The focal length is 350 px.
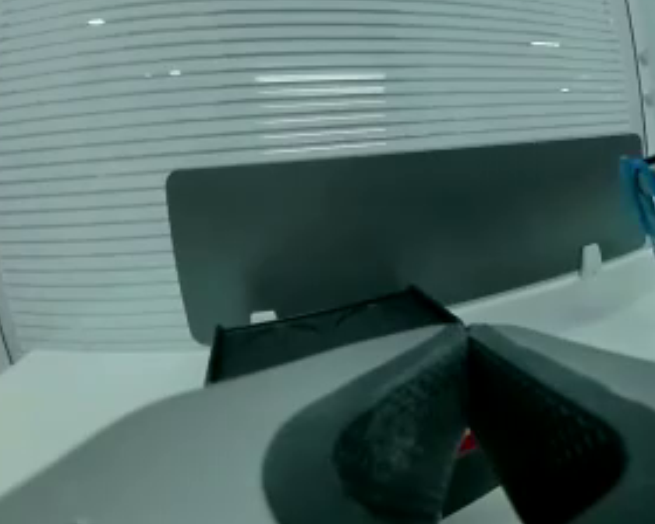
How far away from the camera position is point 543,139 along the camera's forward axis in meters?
0.49

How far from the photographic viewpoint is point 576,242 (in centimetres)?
50.6

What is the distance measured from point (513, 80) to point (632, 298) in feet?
1.34

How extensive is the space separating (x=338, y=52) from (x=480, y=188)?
0.967 ft

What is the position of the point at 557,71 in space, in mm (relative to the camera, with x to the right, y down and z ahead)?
(389, -322, 458)

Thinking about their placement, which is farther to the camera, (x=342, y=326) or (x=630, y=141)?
(x=630, y=141)

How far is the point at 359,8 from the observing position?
1.457 feet

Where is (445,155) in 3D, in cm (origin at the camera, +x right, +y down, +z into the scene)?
(15.9, -14.4, 45.8)

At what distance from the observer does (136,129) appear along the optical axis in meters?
0.49

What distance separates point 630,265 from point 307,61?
0.67 meters

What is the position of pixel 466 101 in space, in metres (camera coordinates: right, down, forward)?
(0.206, -0.245, 0.479)

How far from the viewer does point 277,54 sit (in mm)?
467

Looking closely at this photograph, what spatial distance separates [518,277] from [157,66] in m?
0.63

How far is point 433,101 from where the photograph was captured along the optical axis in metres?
0.48

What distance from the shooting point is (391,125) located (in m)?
0.49

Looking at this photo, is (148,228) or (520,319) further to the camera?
(148,228)

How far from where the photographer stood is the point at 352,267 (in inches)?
19.70

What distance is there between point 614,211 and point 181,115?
2.390ft

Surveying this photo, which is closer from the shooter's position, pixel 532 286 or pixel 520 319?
pixel 520 319

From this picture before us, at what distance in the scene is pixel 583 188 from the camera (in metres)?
0.48

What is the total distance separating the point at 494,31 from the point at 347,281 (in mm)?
463
